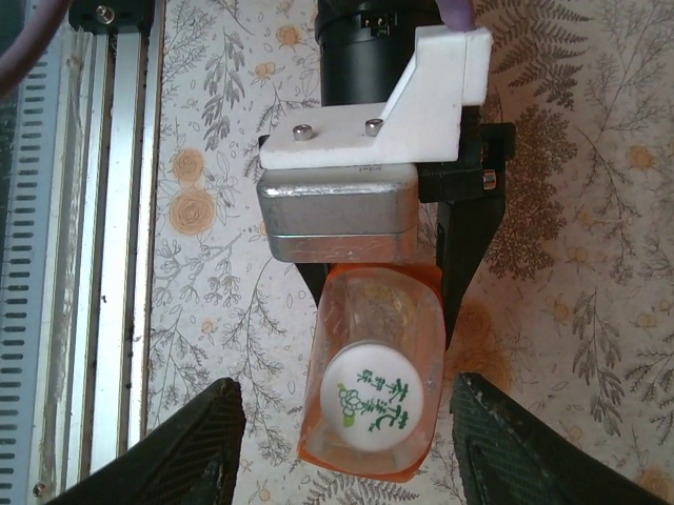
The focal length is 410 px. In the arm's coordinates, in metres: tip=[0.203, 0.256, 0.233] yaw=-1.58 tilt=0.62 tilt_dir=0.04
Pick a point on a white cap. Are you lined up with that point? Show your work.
White cap: at (371, 386)
Going straight down, the gripper lands at: (348, 382)
Gap right in the picture ~ 0.006 m
Gap up in the picture ~ -0.001 m
Picture right, in the arm's axes = (cos(yaw), sin(yaw)) = (cos(-1.58), sin(-1.58)) = (-0.009, -1.000)
Picture up, in the arm's axes = (-sin(yaw), cos(yaw)) = (1.000, -0.009)
Move = gap right * picture right + gap up * picture up = 0.006 * (-0.009, -1.000) + (-0.001) * (1.000, -0.009) = (-0.001, -0.006) m
Target = tip + move = (0.203, 0.256) + (-0.001, -0.006) = (0.202, 0.250) m
Length of the move = sqrt((-0.001)**2 + (-0.006)**2) = 0.006 m
Lined up (within 0.02 m)? 0.006 < 0.02, so yes
